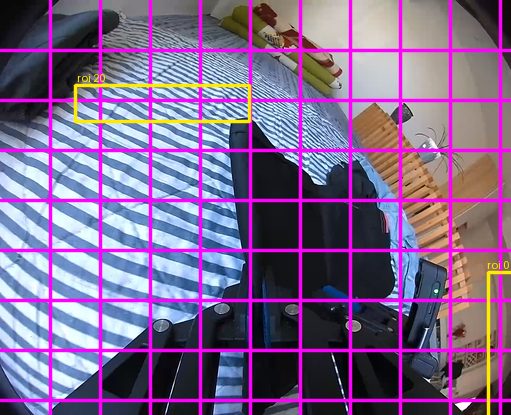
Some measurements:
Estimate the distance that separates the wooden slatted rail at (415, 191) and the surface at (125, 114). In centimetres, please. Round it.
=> 112 cm
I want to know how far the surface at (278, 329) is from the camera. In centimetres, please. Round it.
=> 7 cm
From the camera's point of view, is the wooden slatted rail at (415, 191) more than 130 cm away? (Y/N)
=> N
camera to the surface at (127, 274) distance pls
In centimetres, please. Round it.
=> 12 cm
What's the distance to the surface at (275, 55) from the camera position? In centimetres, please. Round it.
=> 92 cm
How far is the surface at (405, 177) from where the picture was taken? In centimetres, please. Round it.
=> 81 cm
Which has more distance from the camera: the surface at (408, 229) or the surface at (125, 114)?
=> the surface at (408, 229)
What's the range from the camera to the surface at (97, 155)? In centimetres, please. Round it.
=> 14 cm
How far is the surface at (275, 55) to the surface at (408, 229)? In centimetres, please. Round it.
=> 121 cm
